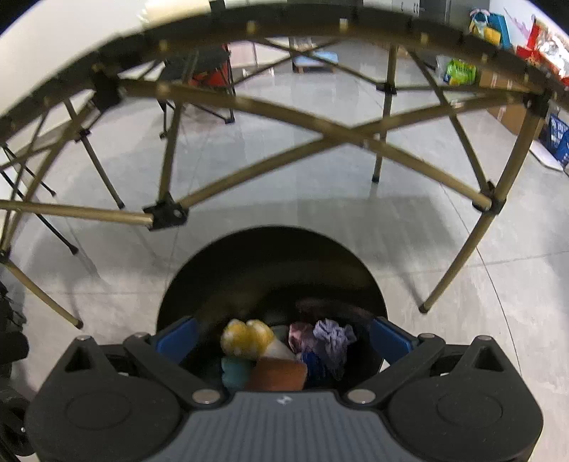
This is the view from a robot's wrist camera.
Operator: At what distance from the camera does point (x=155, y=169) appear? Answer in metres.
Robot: Roughly 0.861 metres
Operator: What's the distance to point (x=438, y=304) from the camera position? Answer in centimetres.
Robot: Roughly 50.5 centimetres
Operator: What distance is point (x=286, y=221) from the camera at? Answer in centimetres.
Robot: Roughly 66.5 centimetres
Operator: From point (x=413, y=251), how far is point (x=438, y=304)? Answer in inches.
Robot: Roughly 5.8 inches
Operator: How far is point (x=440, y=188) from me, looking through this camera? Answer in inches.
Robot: Roughly 28.6 inches
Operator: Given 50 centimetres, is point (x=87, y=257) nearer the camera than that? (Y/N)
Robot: N
